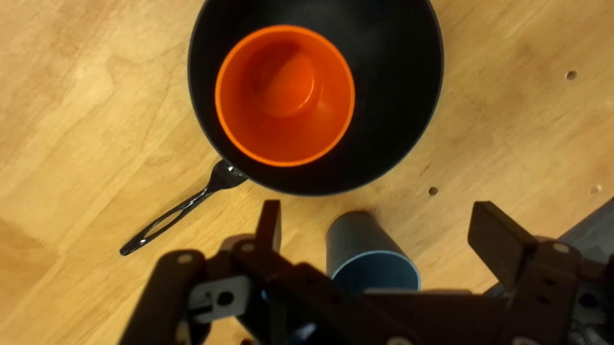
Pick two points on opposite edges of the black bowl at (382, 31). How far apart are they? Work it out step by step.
Real size ≈ 16.8 cm
Edges: (191, 97), (437, 97)
Size in the image = 437 - 191 = 246 px
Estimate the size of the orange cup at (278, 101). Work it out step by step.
Real size ≈ 7.7 cm
Edges: (235, 145), (334, 46)
Size in the image = √((334 - 235)² + (145 - 46)²) = 140 px
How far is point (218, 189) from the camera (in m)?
0.320
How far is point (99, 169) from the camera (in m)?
0.310
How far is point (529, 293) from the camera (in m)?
0.086
